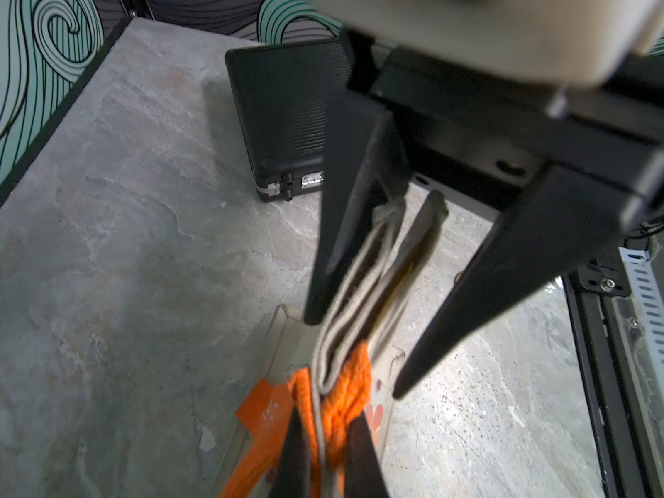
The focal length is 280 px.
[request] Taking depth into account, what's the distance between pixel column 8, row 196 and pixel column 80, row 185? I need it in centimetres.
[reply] 8.2
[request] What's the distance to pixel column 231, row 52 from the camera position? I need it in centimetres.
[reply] 37.4
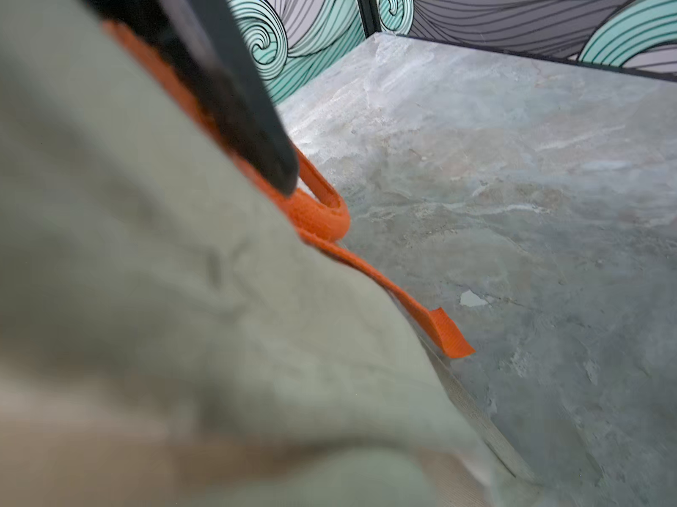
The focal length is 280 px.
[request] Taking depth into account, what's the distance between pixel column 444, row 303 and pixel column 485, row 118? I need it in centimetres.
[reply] 26.1
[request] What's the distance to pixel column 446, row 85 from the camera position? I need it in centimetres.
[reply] 46.0
